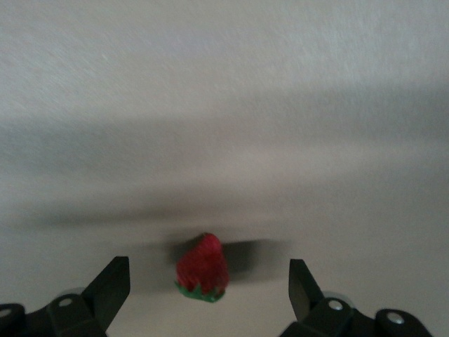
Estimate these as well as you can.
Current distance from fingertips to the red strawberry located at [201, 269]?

1.4 centimeters.

